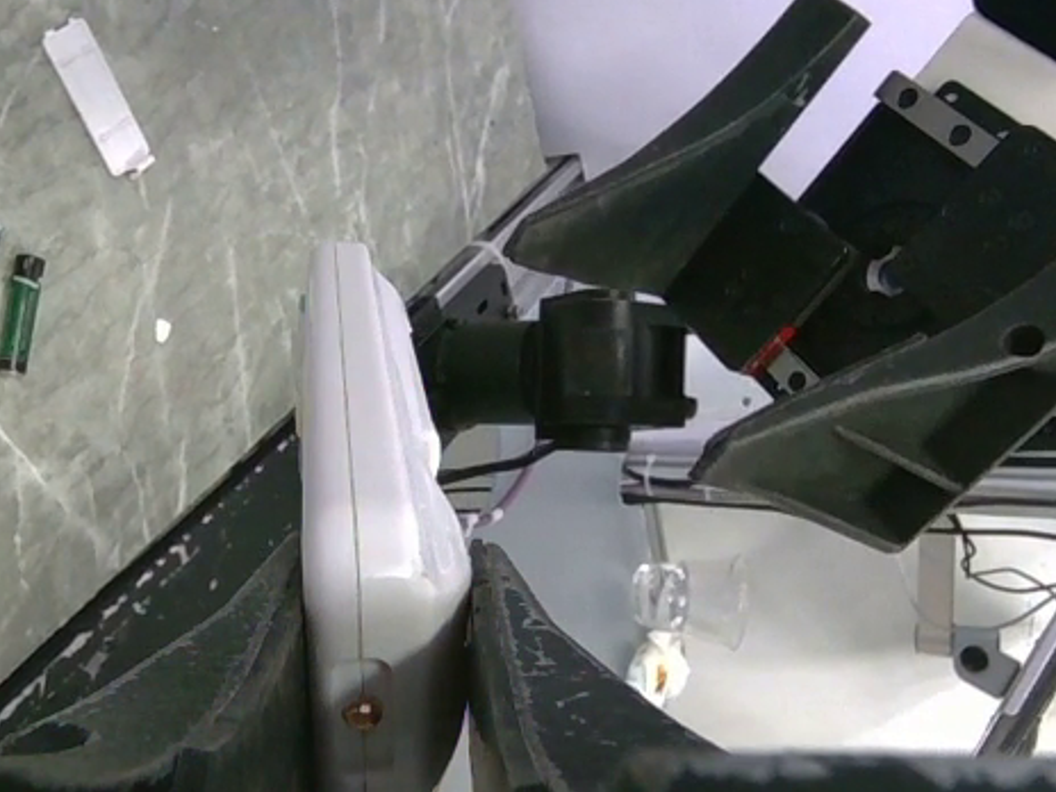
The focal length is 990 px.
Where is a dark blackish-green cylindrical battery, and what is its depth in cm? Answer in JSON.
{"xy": [26, 271], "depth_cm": 34.5}
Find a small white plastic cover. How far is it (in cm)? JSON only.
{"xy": [388, 567], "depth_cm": 11.1}
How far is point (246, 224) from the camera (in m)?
0.46
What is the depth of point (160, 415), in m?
0.41
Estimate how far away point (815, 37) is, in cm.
27.7
